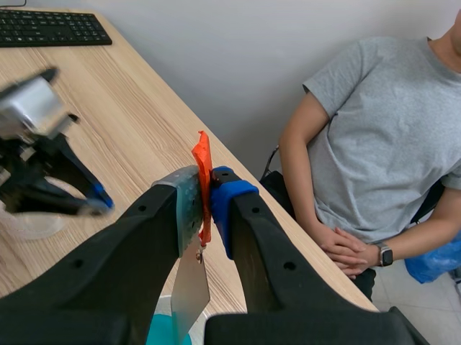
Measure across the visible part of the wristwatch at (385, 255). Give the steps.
True size ~ 5.9 cm
Endpoints: (382, 242), (388, 265)
Size in pixels = sqrt((388 - 382)**2 + (265 - 242)**2) = 24 px
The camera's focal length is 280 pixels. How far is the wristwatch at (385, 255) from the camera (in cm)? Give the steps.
Depth = focal length * true size / size in pixels = 280 * 5.9 / 24 = 68.8 cm
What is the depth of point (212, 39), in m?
0.823
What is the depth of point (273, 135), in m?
1.101
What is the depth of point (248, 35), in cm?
81.5
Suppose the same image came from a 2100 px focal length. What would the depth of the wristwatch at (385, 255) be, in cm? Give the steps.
Depth = focal length * true size / size in pixels = 2100 * 5.9 / 24 = 516.2 cm
